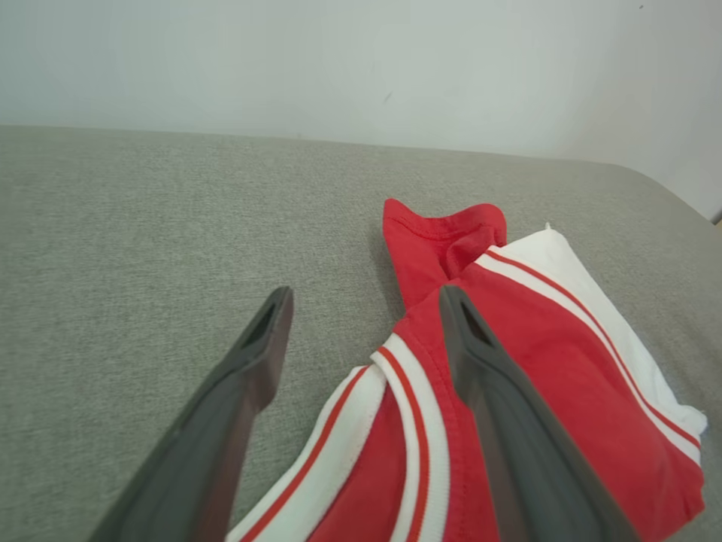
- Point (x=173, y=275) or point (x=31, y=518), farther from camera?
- point (x=173, y=275)
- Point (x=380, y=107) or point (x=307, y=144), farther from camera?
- point (x=380, y=107)
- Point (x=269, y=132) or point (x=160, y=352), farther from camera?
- point (x=269, y=132)
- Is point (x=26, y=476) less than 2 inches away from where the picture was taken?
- no
